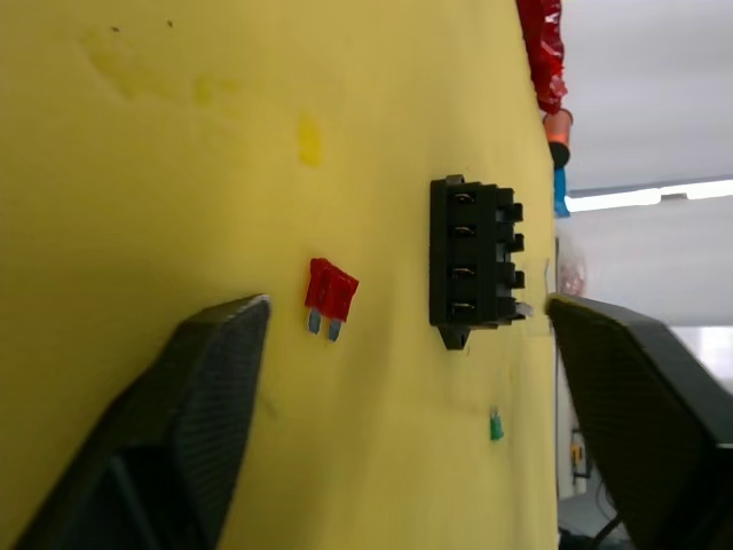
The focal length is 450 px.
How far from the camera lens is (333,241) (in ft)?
0.441

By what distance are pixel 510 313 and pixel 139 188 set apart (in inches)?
6.28

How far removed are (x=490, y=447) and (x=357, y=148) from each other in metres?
0.217

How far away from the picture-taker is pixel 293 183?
0.120 meters

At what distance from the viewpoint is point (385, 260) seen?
168 mm

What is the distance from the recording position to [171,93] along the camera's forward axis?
88 millimetres

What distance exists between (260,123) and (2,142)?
0.183 feet

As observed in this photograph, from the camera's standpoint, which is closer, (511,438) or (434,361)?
(434,361)

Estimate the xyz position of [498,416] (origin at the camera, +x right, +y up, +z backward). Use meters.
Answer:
(0.085, -0.097, -0.291)

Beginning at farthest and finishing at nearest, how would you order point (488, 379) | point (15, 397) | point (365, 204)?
1. point (488, 379)
2. point (365, 204)
3. point (15, 397)

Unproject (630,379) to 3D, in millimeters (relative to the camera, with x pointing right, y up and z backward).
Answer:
(40, -17, -69)

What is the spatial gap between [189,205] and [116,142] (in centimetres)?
1.7

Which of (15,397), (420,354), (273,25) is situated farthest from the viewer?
(420,354)

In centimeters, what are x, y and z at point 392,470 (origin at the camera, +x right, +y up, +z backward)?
(0.9, -7.1, -15.7)

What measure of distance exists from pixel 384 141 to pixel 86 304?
0.127 metres

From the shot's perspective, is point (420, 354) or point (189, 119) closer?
point (189, 119)

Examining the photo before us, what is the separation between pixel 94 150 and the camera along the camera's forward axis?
0.075m

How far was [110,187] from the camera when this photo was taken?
76 mm

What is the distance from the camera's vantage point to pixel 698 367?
0.064 metres

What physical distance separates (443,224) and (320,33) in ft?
0.322

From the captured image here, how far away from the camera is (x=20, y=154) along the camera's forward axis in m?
0.065

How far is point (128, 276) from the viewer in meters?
0.077
